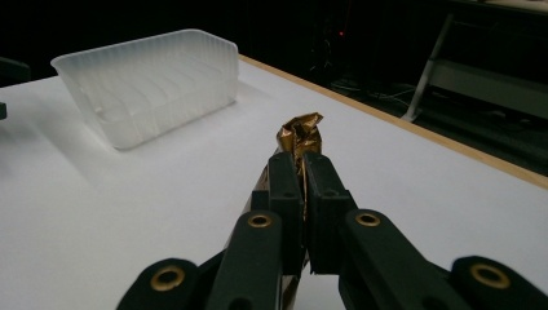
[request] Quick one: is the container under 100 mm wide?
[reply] no
